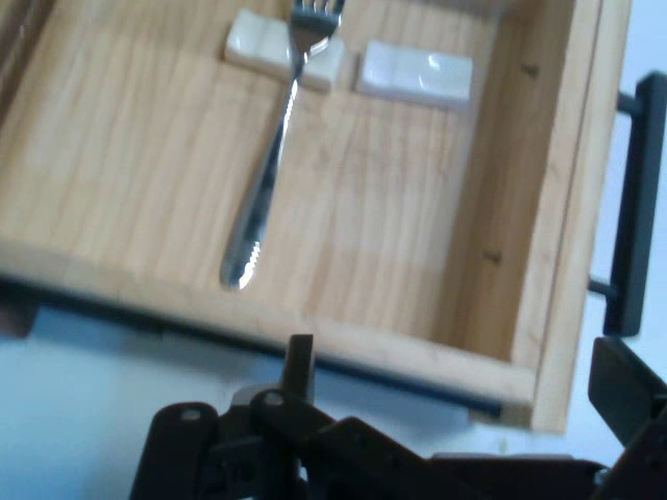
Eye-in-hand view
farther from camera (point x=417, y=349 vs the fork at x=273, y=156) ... the fork at x=273, y=156
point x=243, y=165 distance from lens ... 40.6 centimetres
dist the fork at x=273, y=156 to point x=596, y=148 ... 19.0 centimetres
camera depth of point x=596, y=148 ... 33.4 centimetres
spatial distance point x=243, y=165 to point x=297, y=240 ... 6.1 centimetres
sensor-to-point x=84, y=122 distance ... 40.1 centimetres
